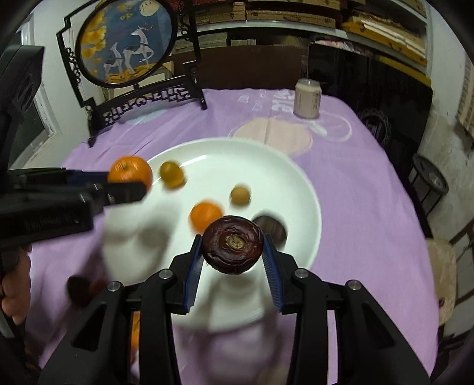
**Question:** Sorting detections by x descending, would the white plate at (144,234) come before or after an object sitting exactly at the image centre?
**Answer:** After

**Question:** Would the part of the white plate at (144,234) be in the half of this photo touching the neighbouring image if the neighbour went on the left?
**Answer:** Yes

